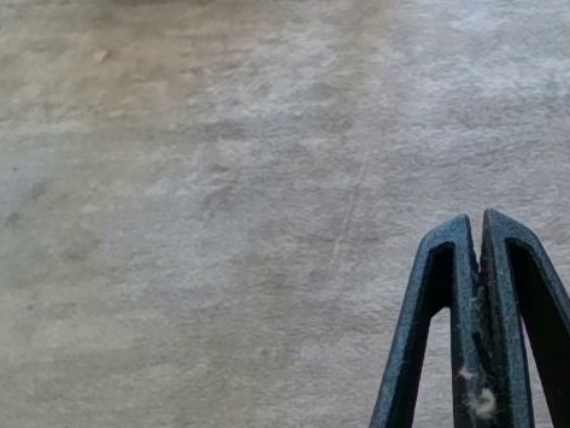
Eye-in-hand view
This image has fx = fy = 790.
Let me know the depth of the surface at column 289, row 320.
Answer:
About 0.881 m from the camera.
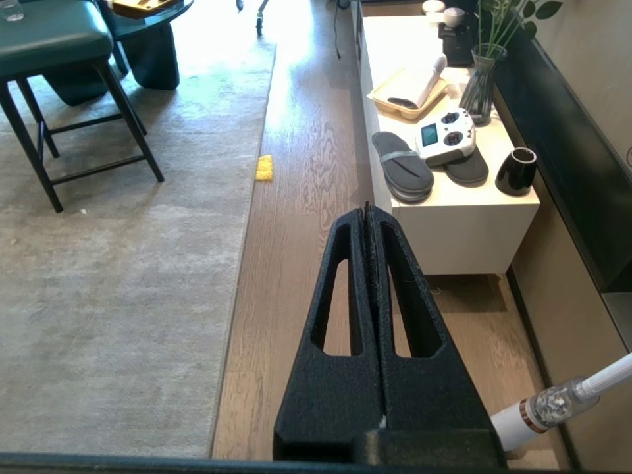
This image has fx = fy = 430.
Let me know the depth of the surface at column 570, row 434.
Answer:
About 1.032 m from the camera.
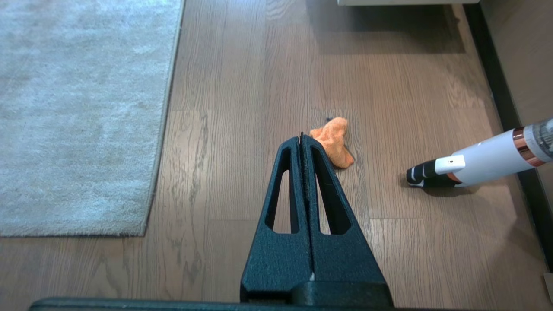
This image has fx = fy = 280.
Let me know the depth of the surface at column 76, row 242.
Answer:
About 0.642 m from the camera.
